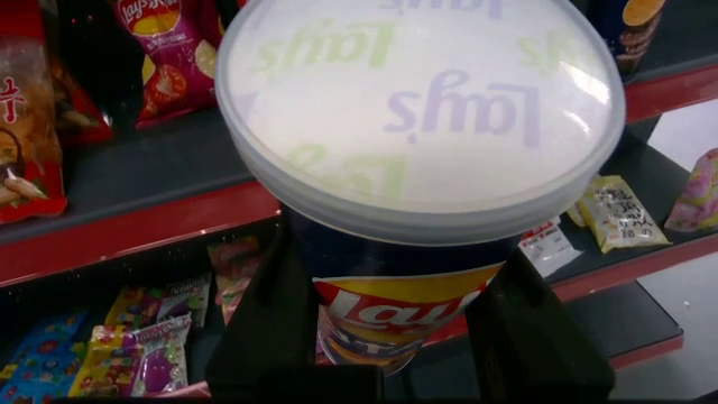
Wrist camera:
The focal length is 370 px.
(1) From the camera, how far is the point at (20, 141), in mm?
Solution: 368 mm.
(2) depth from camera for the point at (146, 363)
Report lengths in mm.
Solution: 649 mm.
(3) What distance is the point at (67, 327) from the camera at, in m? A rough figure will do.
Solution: 0.74 m.
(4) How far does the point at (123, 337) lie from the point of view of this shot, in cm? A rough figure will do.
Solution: 70 cm.
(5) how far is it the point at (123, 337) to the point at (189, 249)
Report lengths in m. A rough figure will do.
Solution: 0.20 m.
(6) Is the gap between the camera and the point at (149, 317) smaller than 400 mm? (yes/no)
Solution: No.
